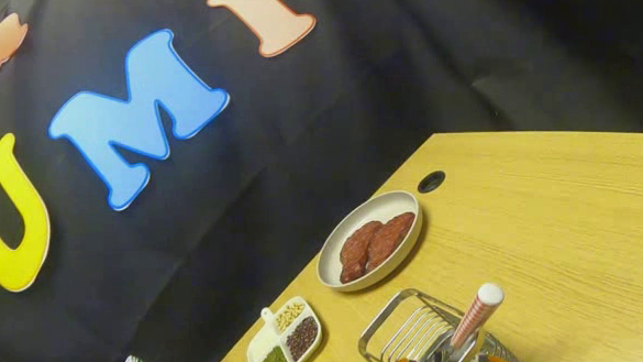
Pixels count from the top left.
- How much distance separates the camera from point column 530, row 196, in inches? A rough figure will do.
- Its depth is about 15 in.
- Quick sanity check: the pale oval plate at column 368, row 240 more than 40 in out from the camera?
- no
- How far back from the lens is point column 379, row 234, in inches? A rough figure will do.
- Looks like 20 in.
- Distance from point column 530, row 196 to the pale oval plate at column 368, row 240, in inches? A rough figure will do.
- Close to 9 in.
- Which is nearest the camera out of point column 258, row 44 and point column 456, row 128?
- That would be point column 258, row 44.
